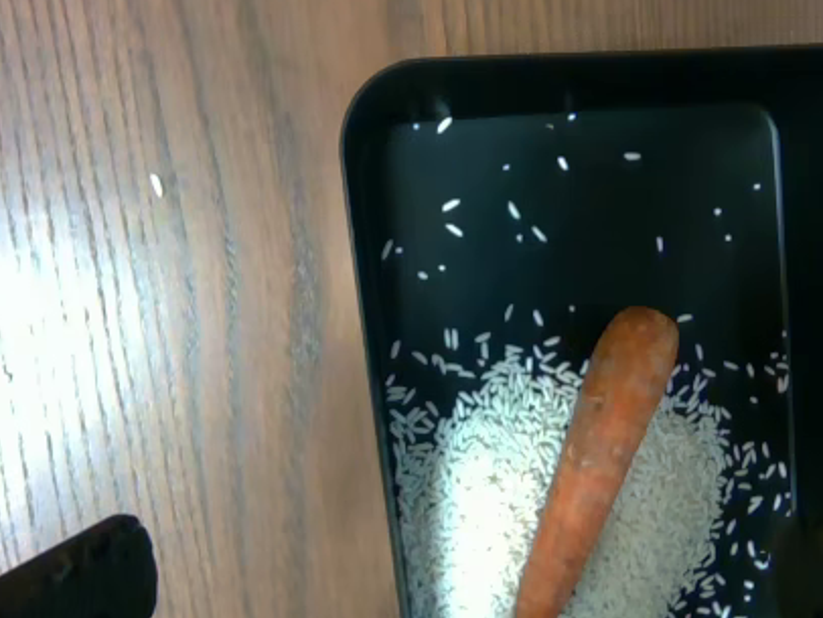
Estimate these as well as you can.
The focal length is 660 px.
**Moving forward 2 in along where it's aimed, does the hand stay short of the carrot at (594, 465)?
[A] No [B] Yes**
B

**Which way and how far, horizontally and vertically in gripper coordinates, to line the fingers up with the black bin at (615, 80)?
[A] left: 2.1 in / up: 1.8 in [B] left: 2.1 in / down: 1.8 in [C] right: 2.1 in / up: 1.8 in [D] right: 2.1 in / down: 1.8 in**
C

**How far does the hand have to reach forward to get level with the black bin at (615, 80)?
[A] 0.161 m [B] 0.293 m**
A

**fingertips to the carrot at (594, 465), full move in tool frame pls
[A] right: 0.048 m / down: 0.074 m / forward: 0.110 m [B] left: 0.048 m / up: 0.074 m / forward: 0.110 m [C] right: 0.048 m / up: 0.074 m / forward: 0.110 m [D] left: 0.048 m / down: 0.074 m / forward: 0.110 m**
A

